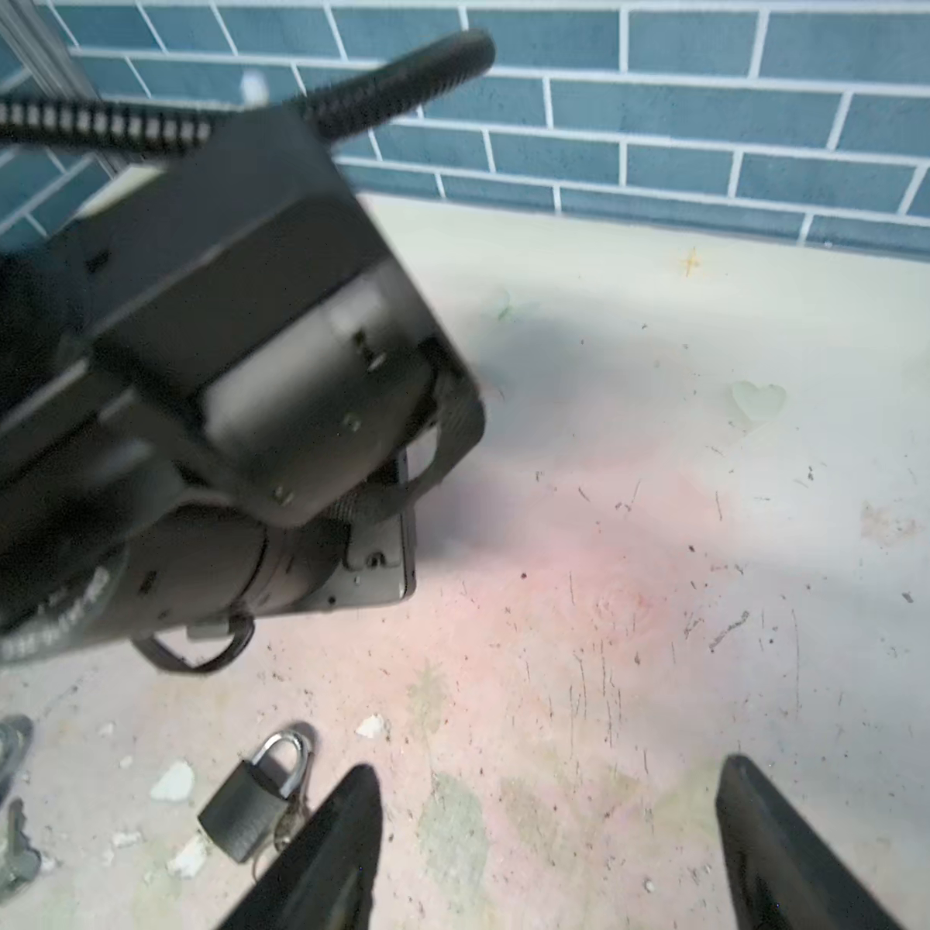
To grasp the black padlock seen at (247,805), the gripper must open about 3.1 centimetres.
